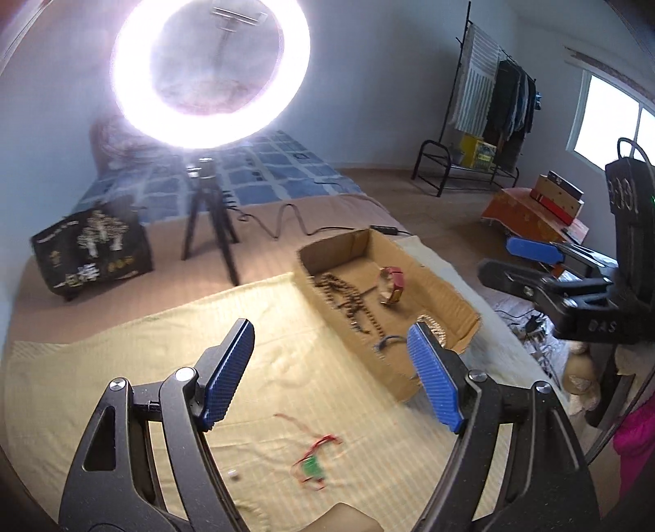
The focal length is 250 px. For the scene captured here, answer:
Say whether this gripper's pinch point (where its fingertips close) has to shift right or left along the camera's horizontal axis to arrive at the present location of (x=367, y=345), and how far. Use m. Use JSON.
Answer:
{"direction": "right", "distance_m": 0.044}

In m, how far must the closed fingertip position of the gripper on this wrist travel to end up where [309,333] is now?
0.22

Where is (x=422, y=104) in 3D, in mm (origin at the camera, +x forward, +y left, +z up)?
(1789, -819, 1338)

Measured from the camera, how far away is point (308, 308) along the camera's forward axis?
0.37 meters

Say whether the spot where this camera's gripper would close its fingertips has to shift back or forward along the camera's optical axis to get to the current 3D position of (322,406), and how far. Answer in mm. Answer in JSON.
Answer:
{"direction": "forward", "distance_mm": 129}

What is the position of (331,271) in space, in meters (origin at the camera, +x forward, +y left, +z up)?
(0.440, -0.007, -0.022)

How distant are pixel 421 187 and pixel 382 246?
1661 mm

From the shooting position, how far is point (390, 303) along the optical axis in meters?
0.39

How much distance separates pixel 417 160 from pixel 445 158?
0.802 feet

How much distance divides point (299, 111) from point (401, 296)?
1548 millimetres

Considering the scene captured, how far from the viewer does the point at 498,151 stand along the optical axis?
1.92 m

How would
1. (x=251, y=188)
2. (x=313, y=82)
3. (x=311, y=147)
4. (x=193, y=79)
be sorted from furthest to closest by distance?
1. (x=311, y=147)
2. (x=313, y=82)
3. (x=251, y=188)
4. (x=193, y=79)

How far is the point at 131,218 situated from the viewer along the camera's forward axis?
1.047ft

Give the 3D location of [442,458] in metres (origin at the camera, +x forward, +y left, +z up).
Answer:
(0.210, -0.138, -0.241)

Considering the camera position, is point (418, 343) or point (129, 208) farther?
point (129, 208)

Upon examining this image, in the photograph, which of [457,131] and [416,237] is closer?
[416,237]

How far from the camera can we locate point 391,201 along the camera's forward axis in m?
1.56

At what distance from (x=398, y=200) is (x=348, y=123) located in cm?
71.0

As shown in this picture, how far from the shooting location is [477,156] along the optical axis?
1.81m

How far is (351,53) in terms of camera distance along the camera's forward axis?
131.9cm

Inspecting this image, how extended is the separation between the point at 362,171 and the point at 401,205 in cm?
59.5

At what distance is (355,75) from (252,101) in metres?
1.62

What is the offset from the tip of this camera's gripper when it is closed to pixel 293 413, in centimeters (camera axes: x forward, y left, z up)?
(11.7, 3.9, -14.2)

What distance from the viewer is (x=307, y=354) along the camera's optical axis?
1.028 feet

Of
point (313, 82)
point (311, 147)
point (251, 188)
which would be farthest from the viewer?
point (311, 147)

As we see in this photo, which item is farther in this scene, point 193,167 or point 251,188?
point 251,188

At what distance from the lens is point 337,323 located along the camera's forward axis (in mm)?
315
